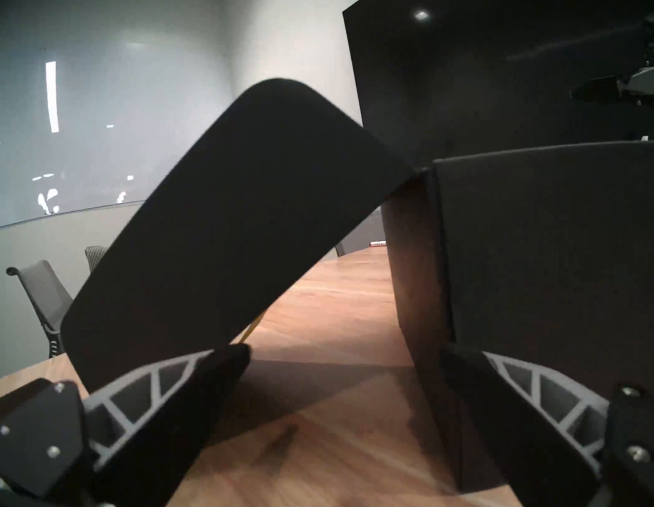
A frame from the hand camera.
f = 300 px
How far away from the viewer does the point at (397, 503) sit? [m] Digits only. 0.13
What distance separates the point at (351, 32) from the point at (397, 503)? [m] Digits only. 1.75
Let me know the depth of the point at (367, 15). [m] Digits only. 1.31
depth of the point at (571, 371)
[m] Digits only. 0.11
I'm checking: the point at (351, 32) further than 3 m from the camera? no
What's the distance to the point at (503, 2) from the camera position? [m] Digits only. 0.90
For this image, determine the depth of the point at (350, 8). [m] Digits only. 1.37
